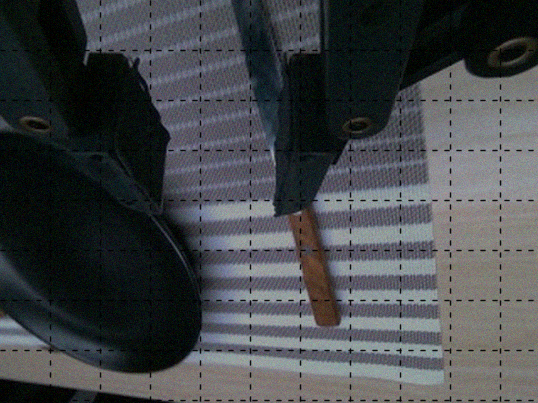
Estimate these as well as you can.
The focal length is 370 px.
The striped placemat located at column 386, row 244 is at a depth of 203 millimeters.
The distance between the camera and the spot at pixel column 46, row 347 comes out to 370 millimeters.
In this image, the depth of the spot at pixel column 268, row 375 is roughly 292 millimeters.
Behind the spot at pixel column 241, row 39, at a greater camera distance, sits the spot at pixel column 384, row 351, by 80 millimeters.
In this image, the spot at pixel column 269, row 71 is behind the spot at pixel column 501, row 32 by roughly 114 millimeters.
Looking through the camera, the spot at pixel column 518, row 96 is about 153 millimeters away.
